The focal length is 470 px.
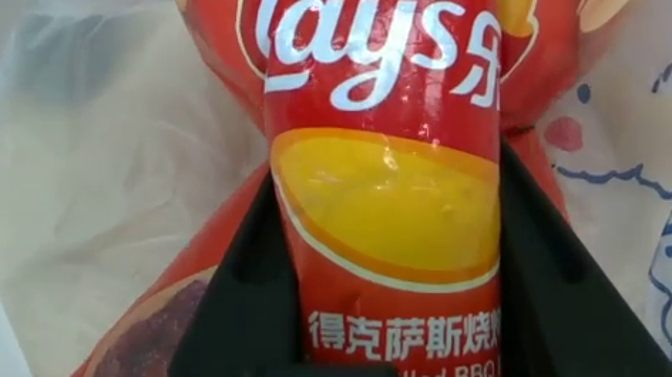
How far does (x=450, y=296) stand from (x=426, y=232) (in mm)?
11

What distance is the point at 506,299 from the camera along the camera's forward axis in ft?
0.263

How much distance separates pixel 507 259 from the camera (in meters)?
0.080

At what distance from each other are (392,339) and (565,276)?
31 mm

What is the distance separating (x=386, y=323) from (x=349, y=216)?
1.8 centimetres

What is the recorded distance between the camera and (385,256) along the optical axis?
7.3 cm

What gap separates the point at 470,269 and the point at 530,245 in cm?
1.3

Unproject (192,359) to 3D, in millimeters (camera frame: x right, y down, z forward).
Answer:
(-20, 24, 68)

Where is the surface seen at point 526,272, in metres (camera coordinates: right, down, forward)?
(0.031, 0.014, 0.075)

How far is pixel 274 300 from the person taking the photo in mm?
75

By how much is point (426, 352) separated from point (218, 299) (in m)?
0.034

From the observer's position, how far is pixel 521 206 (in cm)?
8.8

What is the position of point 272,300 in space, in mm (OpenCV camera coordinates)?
(-10, 18, 75)

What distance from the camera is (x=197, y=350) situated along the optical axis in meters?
0.069

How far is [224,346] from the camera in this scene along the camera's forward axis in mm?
69

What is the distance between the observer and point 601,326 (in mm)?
67

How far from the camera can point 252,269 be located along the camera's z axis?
8.2cm
